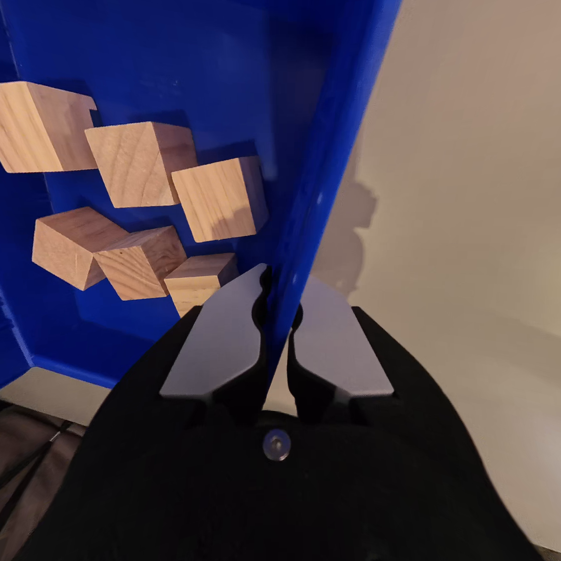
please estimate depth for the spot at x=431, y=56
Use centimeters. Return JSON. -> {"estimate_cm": 12}
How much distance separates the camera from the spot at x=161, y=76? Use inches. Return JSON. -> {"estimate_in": 5}
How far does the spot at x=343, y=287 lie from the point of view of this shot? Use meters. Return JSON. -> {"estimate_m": 0.18}
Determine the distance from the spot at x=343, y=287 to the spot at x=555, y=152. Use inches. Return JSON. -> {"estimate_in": 5}
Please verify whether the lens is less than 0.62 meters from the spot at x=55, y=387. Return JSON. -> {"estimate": true}
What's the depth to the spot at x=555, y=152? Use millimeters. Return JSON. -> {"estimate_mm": 126}
